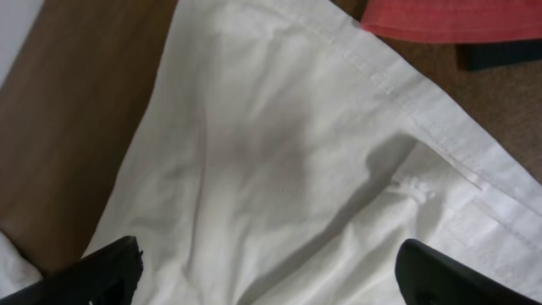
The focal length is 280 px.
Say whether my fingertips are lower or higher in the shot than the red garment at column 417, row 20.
lower
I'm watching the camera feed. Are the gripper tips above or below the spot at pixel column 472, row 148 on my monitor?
below
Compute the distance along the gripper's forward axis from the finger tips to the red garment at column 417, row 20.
about 3.3 in
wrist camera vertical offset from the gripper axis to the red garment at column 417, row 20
2.9 in up
